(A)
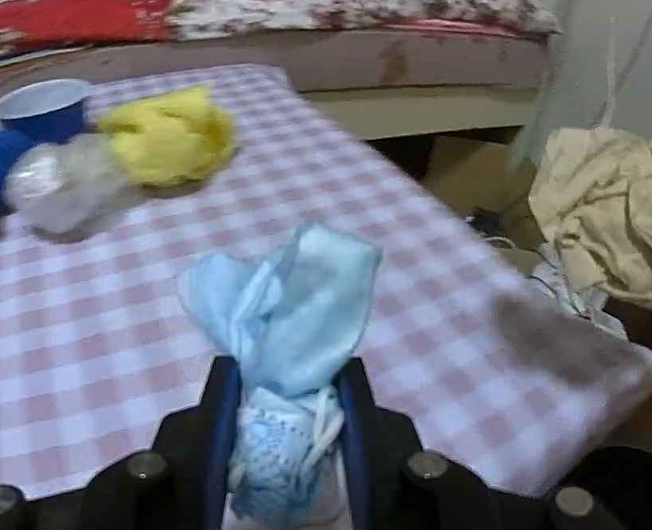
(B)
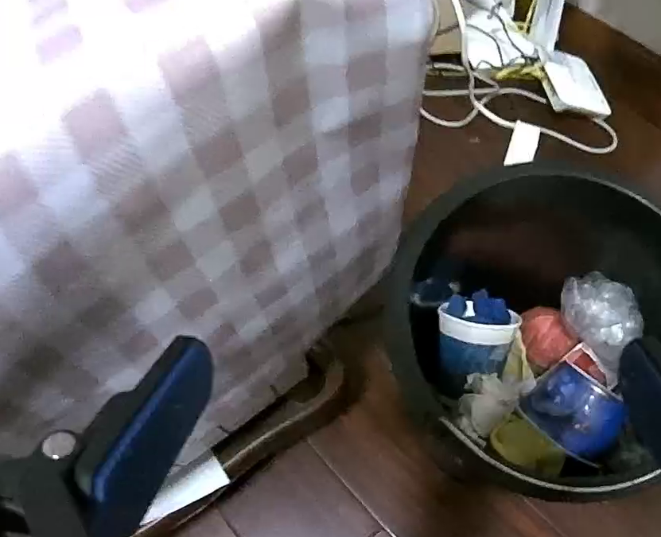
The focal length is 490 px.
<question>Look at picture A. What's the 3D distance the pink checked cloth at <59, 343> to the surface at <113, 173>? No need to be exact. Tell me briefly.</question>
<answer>Straight line: 12 cm.</answer>
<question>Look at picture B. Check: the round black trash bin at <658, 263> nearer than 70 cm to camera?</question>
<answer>Yes</answer>
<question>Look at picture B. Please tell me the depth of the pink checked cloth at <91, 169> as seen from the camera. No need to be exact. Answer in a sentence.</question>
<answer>Its depth is about 12 cm.</answer>
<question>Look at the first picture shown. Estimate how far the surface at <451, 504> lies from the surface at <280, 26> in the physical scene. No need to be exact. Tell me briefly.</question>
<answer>~67 cm</answer>
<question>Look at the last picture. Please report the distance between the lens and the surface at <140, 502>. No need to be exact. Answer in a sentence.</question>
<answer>I'd estimate 9 cm.</answer>
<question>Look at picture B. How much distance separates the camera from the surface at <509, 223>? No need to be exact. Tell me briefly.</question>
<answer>Roughly 37 cm.</answer>
